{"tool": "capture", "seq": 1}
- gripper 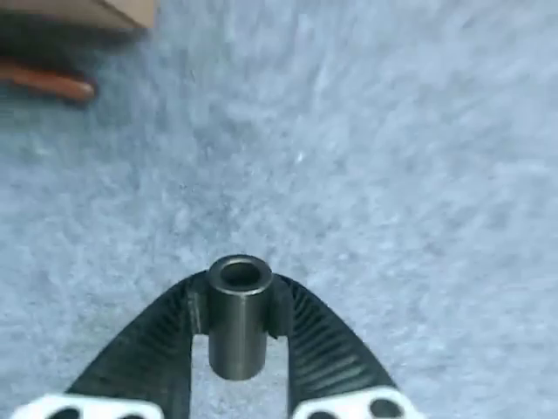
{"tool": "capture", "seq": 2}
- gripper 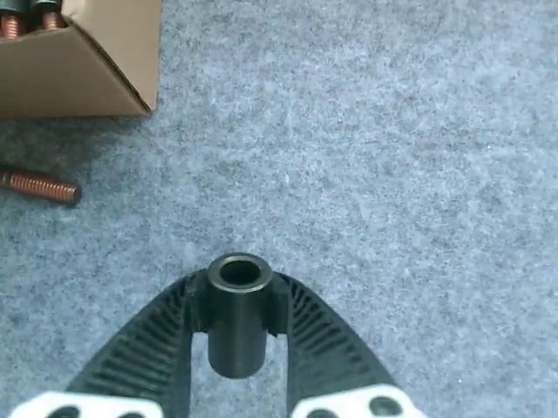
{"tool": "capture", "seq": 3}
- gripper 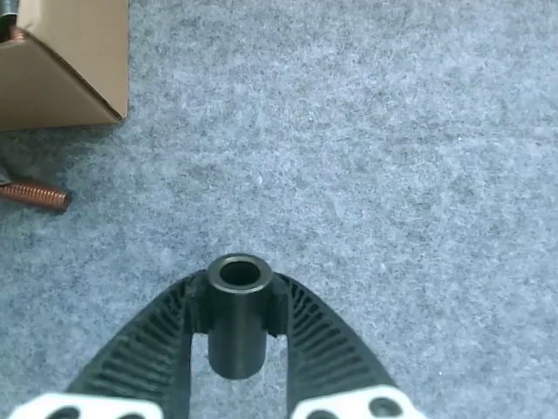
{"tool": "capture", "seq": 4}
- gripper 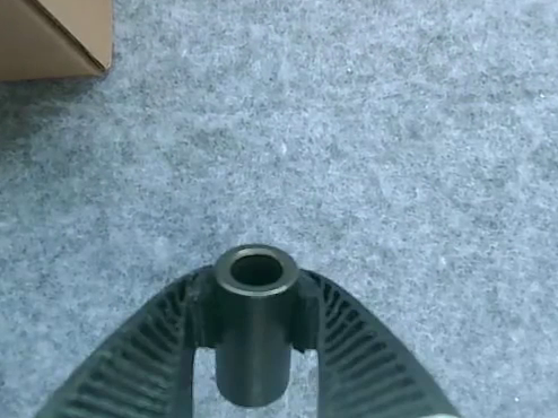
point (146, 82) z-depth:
17.2 centimeters
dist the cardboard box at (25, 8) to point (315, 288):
10.1 centimeters
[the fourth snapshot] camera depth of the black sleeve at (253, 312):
10.9 centimeters
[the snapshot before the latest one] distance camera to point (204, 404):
15.4 centimeters
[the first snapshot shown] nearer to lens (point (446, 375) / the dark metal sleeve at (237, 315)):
the dark metal sleeve at (237, 315)
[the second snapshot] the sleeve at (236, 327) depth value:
11.1 centimeters
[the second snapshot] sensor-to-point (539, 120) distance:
16.5 centimeters
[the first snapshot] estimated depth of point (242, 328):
11.1 centimeters
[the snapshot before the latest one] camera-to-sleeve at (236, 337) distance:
11.2 centimeters
